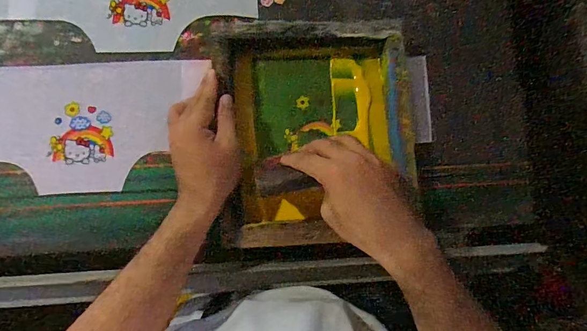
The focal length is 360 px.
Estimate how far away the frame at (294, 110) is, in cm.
47.0
